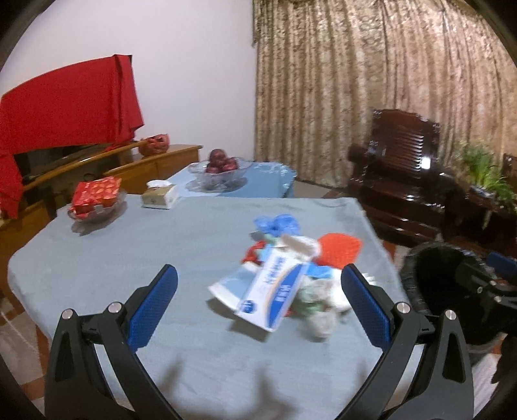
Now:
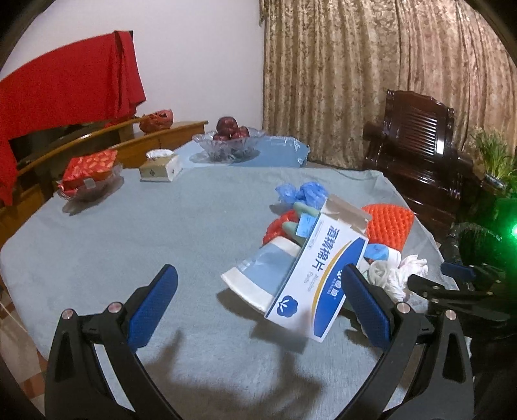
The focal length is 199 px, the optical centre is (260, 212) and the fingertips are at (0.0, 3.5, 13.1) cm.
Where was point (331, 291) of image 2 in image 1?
[278, 299]
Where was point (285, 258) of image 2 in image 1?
[250, 276]
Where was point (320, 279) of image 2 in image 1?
[271, 290]
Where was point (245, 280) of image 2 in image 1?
[225, 290]
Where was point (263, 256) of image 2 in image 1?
[237, 273]
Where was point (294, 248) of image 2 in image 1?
[257, 269]
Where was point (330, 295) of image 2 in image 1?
[277, 301]
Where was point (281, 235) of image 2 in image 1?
[252, 259]
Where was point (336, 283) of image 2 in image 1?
[281, 293]
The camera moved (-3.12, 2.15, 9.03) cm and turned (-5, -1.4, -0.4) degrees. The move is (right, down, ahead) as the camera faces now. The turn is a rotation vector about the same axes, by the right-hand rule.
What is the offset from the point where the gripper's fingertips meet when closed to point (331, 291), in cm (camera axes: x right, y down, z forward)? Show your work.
Match in image 1: (278, 299)
Lens distortion: too large to triangulate
Estimated depth ≈ 14.7 cm
Right of the camera ≈ 5.9 cm
Down from the camera ≈ 6.6 cm
From the fingertips = (right, down, depth) − fingertips = (5.9, 6.6, 14.7) − (0.0, 3.5, 13.1) = (5.9, 3.1, 1.6) cm
Between the fingers? no
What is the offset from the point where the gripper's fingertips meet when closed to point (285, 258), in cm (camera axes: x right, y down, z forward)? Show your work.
Match in image 1: (250, 276)
Lens distortion: small
Corrected for the turn = (250, 276) rotated by (5, 1.4, 0.4) degrees = (255, 257)
Parallax in x = 255 − 285 = -30 px
Pixels from centre = 255 − 260 = -5 px
Depth = (focal length × move right − pixels from centre × move ahead) / parallax = (199 × (-3.12) − (-5) × 9.03) / (-30) = (-620.88 − (-45.15)) / (-30) = -575.73 / (-30) = 19.2 cm
Right of the camera ≈ 2.5 cm
Down from the camera ≈ 4.6 cm
From the fingertips = (right, down, depth) − fingertips = (2.5, 4.6, 19.2) − (0.0, 3.5, 13.1) = (2.5, 1.1, 6.1) cm
Between the fingers? no
